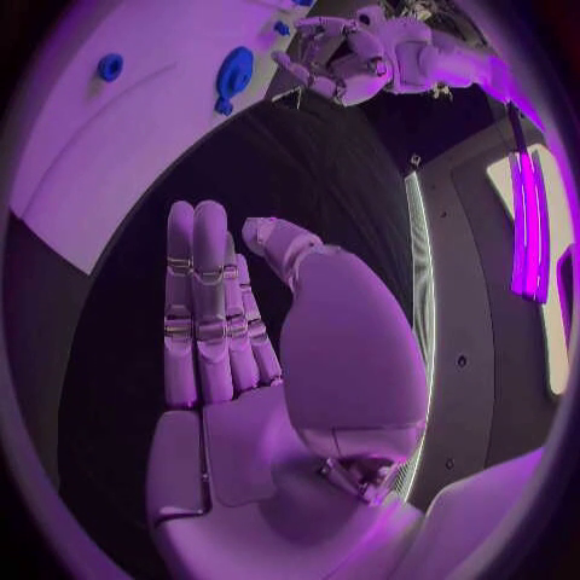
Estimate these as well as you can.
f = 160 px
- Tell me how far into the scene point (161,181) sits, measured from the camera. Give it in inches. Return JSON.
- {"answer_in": 5.7}
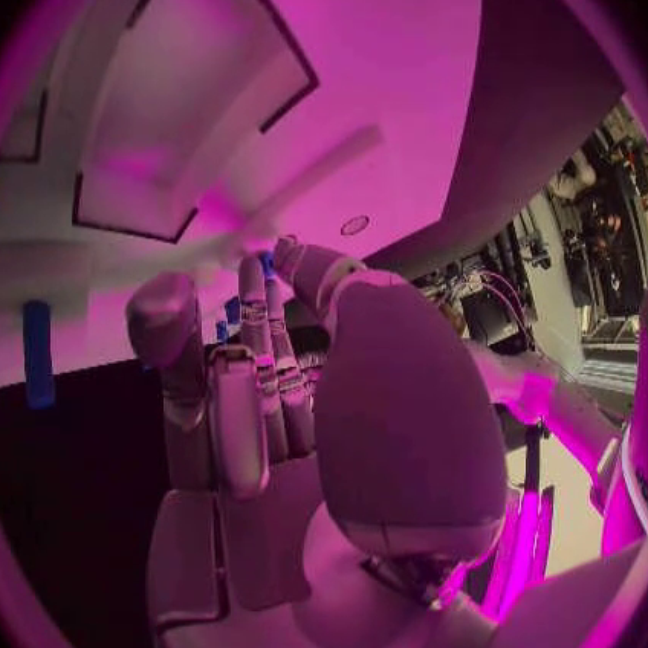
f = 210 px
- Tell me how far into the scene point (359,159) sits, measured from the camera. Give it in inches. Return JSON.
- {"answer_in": 3.4}
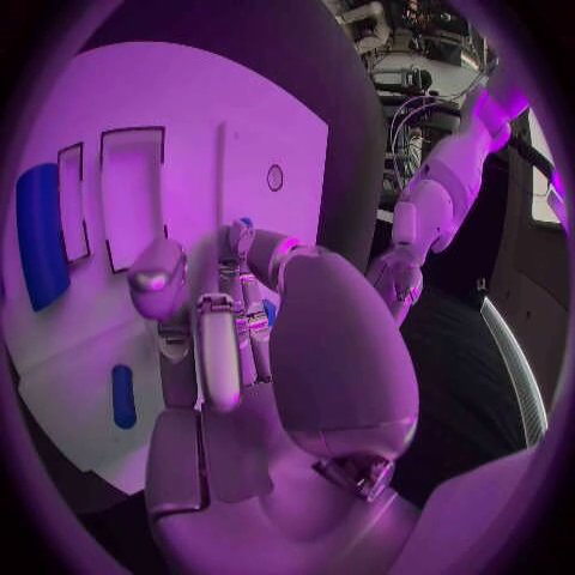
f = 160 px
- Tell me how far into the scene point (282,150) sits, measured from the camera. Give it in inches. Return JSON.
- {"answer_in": 5.7}
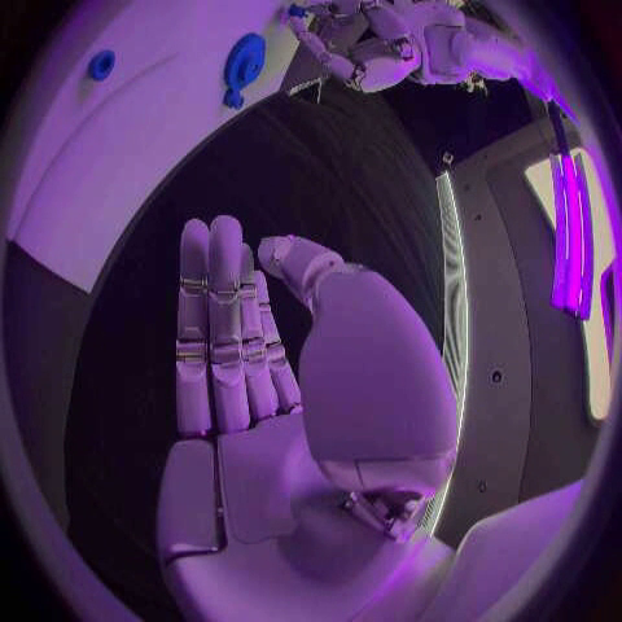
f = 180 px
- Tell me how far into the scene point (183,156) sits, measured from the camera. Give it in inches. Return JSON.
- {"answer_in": 5.4}
